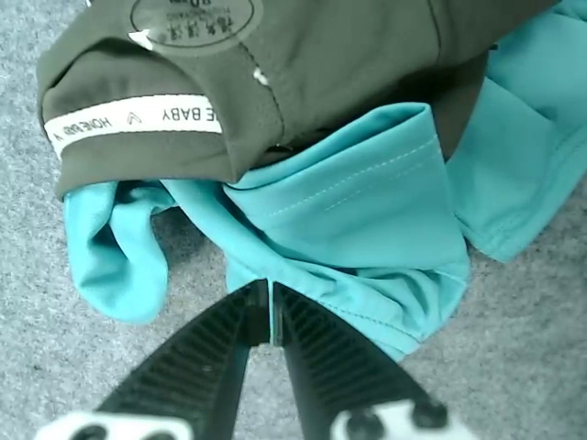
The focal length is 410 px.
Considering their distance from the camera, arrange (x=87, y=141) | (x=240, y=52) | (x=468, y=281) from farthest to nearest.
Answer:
(x=468, y=281) > (x=87, y=141) > (x=240, y=52)

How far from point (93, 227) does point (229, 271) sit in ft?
0.176

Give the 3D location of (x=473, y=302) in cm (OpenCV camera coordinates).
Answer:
(9.2, 4.1, 21.0)

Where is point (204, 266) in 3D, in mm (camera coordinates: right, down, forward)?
(-46, 24, 217)

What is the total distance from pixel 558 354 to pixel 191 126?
0.698ft

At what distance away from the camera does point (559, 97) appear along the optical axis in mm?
159

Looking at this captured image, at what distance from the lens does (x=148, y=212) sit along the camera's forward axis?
15.1cm

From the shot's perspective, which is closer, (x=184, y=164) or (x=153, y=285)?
(x=184, y=164)

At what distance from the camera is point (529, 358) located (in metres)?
0.215

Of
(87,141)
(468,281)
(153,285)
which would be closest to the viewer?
(87,141)

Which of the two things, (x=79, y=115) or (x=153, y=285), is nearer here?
(x=79, y=115)

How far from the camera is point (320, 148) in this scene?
0.125 metres

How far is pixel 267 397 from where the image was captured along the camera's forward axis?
23.4 cm

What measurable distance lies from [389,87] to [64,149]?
119mm

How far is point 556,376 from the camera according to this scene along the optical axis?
0.708 feet

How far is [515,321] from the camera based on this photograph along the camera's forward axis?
0.691ft

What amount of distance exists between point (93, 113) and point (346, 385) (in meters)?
0.107

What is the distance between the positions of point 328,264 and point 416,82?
7.3cm

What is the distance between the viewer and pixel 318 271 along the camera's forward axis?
6.10 inches

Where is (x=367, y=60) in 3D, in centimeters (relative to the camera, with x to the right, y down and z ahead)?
(2.3, -4.9, 12.5)

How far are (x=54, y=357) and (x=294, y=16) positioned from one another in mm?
228

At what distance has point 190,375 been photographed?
8.9 cm

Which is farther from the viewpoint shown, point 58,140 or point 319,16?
point 58,140
